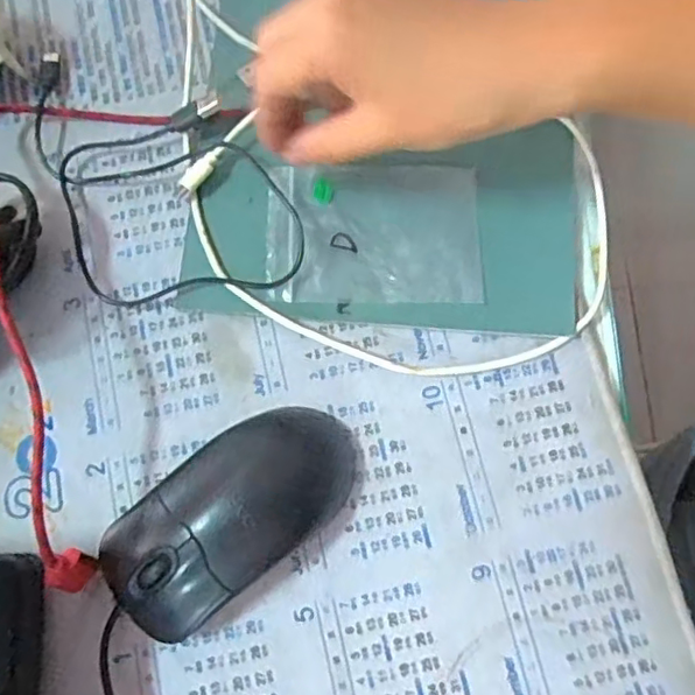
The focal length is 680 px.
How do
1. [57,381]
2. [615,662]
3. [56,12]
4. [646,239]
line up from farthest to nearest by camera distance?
[646,239]
[56,12]
[57,381]
[615,662]

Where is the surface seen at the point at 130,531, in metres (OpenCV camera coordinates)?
(-0.089, 0.075, 0.280)

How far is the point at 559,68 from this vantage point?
9.49 inches

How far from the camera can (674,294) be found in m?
1.287

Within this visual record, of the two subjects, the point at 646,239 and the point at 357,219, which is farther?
the point at 646,239

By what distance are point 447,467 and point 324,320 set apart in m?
0.088

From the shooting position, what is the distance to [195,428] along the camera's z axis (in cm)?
30.9

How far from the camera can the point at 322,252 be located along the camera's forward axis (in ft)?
1.069

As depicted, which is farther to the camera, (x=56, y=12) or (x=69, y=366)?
(x=56, y=12)

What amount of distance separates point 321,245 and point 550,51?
133 mm

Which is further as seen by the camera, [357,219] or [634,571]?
[357,219]

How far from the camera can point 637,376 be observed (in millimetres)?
1300

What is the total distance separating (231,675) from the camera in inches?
11.19

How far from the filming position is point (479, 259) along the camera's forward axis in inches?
12.76

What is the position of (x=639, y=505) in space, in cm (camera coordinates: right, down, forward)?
(12.9, 7.0, 30.1)

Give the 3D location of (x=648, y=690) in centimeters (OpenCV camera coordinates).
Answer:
(12.4, 14.1, 28.1)

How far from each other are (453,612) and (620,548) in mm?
79

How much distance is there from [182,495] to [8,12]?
27.9 centimetres

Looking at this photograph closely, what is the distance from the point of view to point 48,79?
13.79 inches

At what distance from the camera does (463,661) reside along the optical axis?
0.935 ft

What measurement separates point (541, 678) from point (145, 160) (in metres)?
0.300

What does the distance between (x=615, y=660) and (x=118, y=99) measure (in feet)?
1.155

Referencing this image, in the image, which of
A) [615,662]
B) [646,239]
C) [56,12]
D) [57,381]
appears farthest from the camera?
[646,239]
